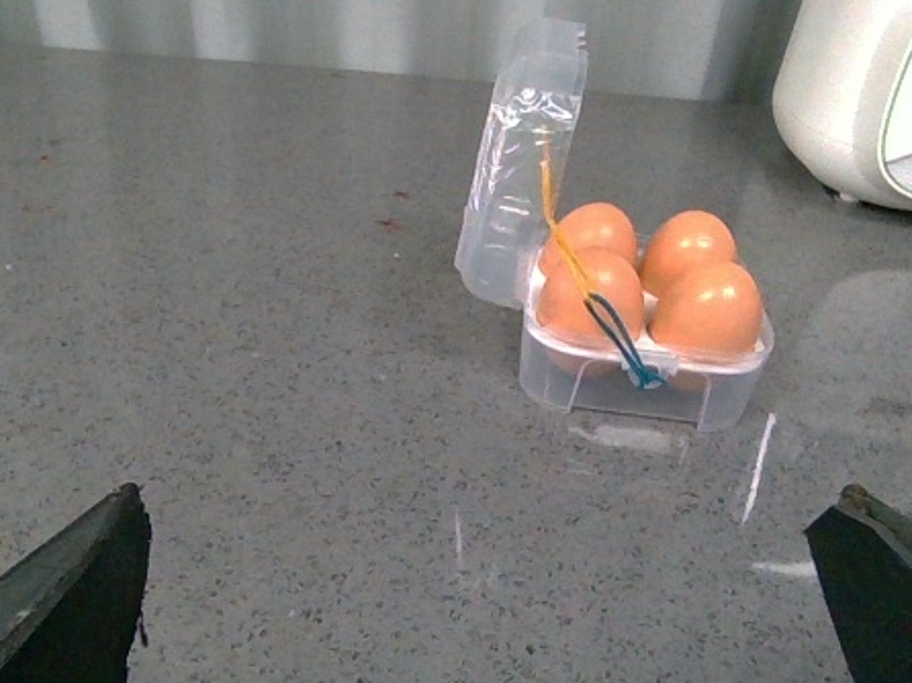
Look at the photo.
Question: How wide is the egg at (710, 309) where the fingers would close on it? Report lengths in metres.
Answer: Looks like 0.04 metres.

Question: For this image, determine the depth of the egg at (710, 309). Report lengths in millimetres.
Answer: Roughly 312 millimetres.

